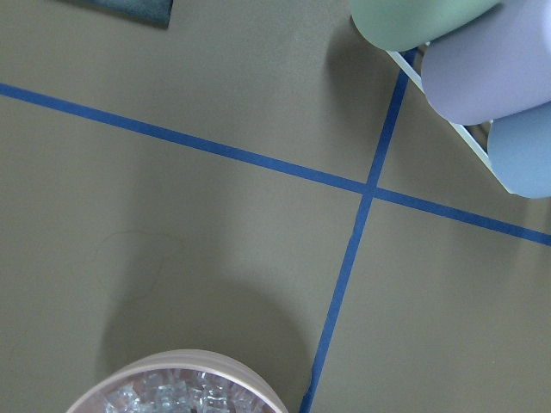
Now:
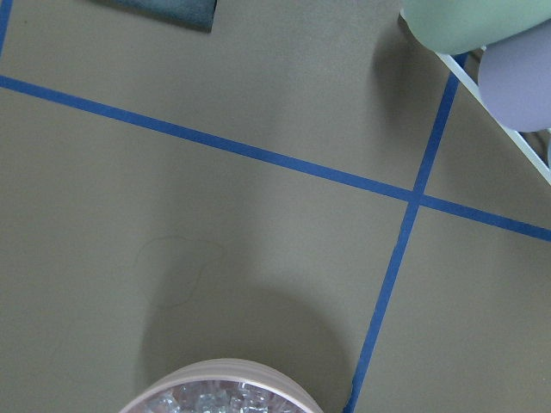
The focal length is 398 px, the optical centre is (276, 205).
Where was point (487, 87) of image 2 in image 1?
[431, 80]
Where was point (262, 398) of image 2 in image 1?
[221, 388]
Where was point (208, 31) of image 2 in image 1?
[166, 27]
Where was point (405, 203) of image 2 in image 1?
[360, 195]
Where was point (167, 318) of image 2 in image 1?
[127, 313]
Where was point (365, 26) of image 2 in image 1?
[319, 24]
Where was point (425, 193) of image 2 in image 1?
[378, 185]
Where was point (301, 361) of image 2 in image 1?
[262, 352]
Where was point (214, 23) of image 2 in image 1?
[171, 20]
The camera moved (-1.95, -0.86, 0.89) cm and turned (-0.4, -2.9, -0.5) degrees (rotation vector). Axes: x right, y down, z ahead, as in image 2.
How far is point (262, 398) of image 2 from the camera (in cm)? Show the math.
Match in image 1: (221, 388)
Lens distortion: small
Without the rotation = (221, 388) rotated by (0.4, 2.9, 0.5) degrees = (240, 383)
Shift in x = 240 - 262 = -22 px
Pixels from centre = 240 - 276 = -36 px
Depth = (focal length × move right - pixels from centre × move ahead) / shift = (398 × (-1.95) - (-36) × 0.89) / (-22) = (-776.1 - (-32.04)) / (-22) = -744.06 / (-22) = 33.8 cm
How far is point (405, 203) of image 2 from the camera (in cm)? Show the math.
Match in image 1: (360, 195)
Lens distortion: small
Without the rotation = (360, 195) rotated by (0.4, 2.9, 0.5) degrees = (381, 193)
Shift in x = 381 - 405 = -24 px
Pixels from centre = 381 - 276 = 105 px
Depth = (focal length × move right - pixels from centre × move ahead) / shift = (398 × (-1.95) - 105 × 0.89) / (-24) = (-776.1 - 93.45) / (-24) = -869.55 / (-24) = 36.2 cm
